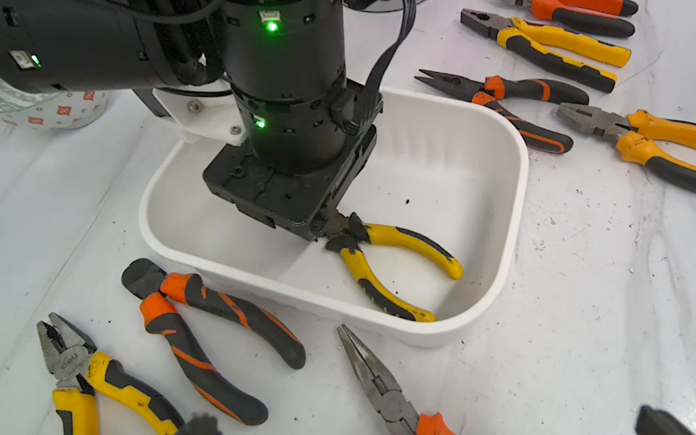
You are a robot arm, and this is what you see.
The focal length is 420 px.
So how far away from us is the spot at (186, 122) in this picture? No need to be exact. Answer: 24 cm
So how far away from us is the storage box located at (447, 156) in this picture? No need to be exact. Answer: 33 cm
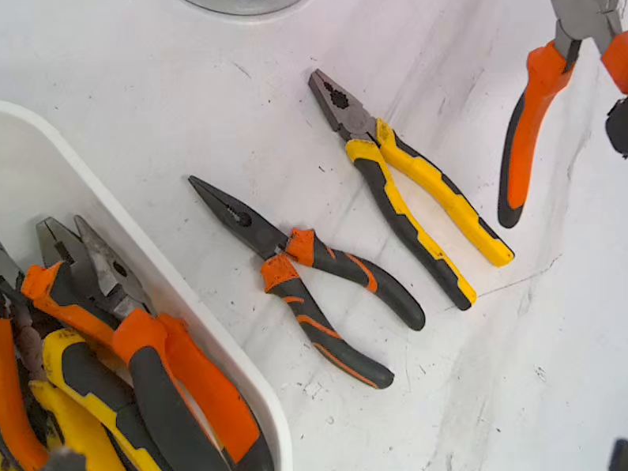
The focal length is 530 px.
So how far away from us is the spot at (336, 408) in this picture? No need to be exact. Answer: 31 cm
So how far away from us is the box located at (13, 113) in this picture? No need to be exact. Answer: 25 cm
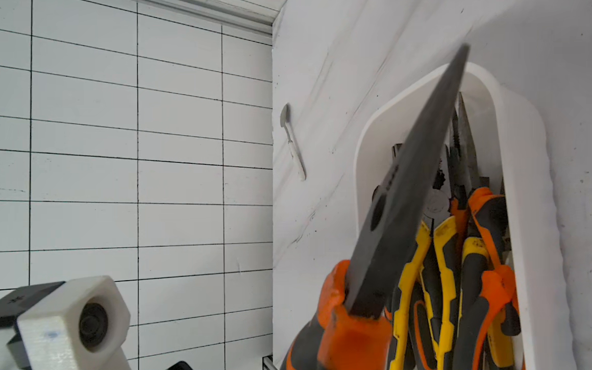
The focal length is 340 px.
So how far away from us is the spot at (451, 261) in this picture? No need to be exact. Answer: 24 cm
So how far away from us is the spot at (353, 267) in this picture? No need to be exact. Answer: 9 cm
